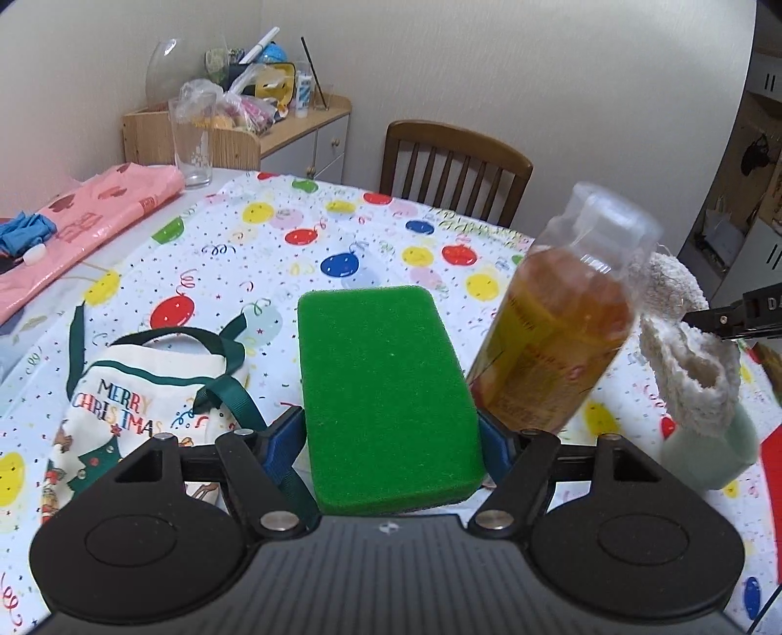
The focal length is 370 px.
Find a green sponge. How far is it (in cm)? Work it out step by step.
Position in the image: (385, 400)
Opposite edges: (304, 409), (467, 386)
Span in pixels = sqrt((467 - 304)**2 + (409 - 386)**2) = 165 px
True span ~ 6.0 cm
Depth = focal length * true span / span in pixels = 370 * 6.0 / 165 = 13.5 cm
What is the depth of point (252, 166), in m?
0.536
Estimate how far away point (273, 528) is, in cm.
5.5
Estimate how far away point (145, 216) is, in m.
0.392
